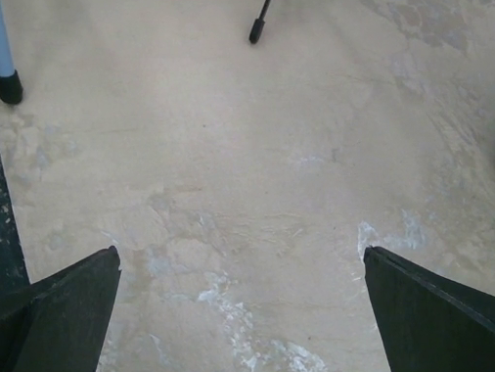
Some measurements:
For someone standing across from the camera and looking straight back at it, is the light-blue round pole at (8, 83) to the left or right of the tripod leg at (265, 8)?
Right.
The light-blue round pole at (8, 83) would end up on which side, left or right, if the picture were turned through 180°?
Right.
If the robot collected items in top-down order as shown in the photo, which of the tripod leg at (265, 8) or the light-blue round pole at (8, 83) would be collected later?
The light-blue round pole.
